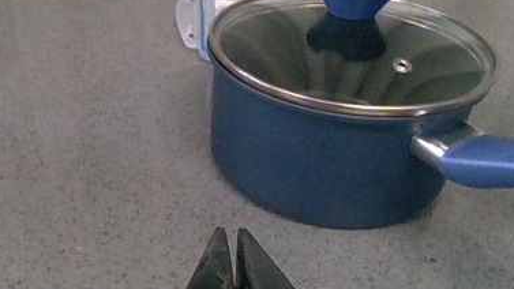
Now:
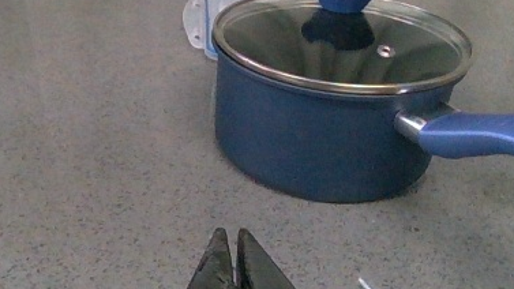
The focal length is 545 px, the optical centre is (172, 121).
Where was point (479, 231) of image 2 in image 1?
[501, 261]
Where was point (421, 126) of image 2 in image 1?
[442, 151]
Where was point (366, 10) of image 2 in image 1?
[378, 14]
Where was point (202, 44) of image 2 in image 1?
[196, 43]
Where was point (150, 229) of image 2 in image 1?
[140, 262]
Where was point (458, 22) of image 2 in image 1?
[471, 20]
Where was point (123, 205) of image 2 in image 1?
[110, 232]
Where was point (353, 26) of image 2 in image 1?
[364, 34]
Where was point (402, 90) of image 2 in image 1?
[421, 112]
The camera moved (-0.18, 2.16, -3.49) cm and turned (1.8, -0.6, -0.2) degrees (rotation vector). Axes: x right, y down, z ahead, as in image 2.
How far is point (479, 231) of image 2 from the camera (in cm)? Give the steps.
In image 1: (501, 261)
Lens distortion: small
Without the rotation = (501, 261) rotated by (-1.8, 0.6, 0.2) degrees = (511, 282)
Parallax in y = 282 - 231 = 51 px
Pixels from centre = 282 - 121 = 161 px
Depth = (focal length × move down - pixels from centre × move ahead) / parallax = (545 × 2.16 - 161 × (-3.49)) / 51 = (1177.2 - (-561.89)) / 51 = 1739.09 / 51 = 34.1 cm
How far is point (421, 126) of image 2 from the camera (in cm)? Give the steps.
In image 1: (442, 151)
Lens distortion: small
Without the rotation = (442, 151) rotated by (-1.8, 0.6, 0.2) degrees = (450, 169)
Parallax in y = 169 - 126 = 43 px
Pixels from centre = 169 - 121 = 48 px
Depth = (focal length × move down - pixels from centre × move ahead) / parallax = (545 × 2.16 - 48 × (-3.49)) / 43 = (1177.2 - (-167.52)) / 43 = 1344.72 / 43 = 31.3 cm
